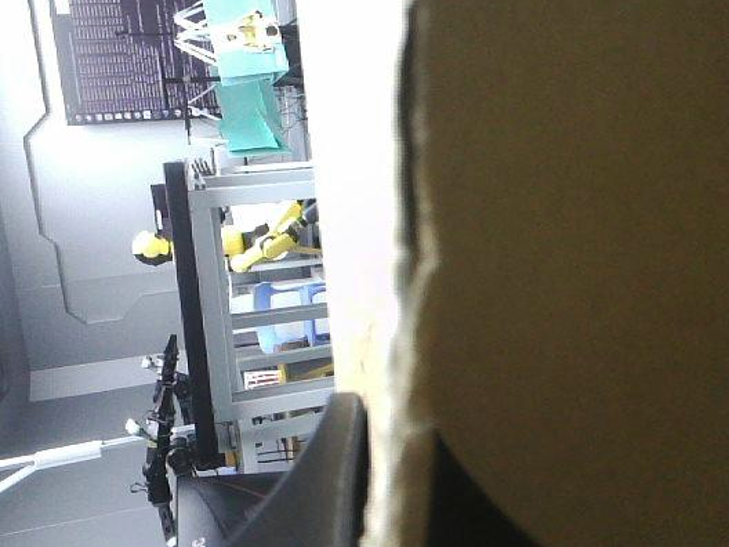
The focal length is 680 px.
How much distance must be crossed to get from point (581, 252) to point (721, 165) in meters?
0.02

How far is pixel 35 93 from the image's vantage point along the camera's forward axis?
432.5cm

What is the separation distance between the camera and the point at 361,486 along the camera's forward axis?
91 mm

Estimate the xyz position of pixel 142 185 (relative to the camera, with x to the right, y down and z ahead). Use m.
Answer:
(-1.469, -0.584, 4.549)

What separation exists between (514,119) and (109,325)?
16.379 ft

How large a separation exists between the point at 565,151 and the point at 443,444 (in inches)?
1.76

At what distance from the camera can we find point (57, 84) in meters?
4.33

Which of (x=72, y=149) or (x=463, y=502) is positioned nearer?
(x=463, y=502)

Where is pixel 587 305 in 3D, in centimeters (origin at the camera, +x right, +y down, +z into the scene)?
(3.3, 0.5, 10.1)

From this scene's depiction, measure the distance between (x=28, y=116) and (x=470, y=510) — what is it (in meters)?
4.88

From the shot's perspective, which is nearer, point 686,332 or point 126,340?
point 686,332

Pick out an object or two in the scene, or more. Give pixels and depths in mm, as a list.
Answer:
- board (597, 242): 99 mm

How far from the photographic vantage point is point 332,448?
9.5cm

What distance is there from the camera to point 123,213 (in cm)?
456.4

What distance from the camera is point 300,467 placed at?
9.1cm

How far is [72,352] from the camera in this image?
4.75 m

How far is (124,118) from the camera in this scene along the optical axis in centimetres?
444.2
